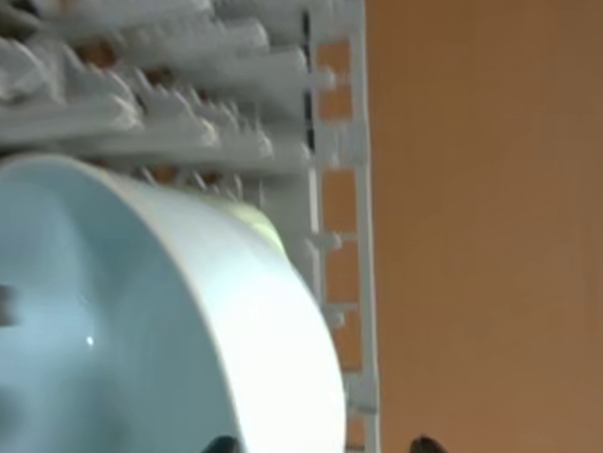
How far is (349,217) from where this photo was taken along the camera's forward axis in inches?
17.33

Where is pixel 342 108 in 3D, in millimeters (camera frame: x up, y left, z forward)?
(88, -31, 439)

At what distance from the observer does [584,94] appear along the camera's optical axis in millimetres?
517

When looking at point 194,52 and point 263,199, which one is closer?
point 194,52

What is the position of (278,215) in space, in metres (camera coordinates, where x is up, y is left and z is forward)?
(0.008, 0.017, 0.446)

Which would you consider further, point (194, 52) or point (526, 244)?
point (526, 244)

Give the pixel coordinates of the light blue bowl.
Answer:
[152,360]

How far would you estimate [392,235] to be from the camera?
0.583 meters

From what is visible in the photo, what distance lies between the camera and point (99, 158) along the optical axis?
0.270 m

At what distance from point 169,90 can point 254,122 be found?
0.102 meters

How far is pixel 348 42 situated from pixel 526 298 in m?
0.292

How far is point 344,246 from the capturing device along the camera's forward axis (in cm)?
43.8

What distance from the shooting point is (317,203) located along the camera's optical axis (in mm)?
441

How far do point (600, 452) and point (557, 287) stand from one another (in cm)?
15.9

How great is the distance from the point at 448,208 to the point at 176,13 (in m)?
0.383

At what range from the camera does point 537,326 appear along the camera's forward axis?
0.537 meters

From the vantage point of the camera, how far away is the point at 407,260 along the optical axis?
0.579 meters

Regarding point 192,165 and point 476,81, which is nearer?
point 192,165
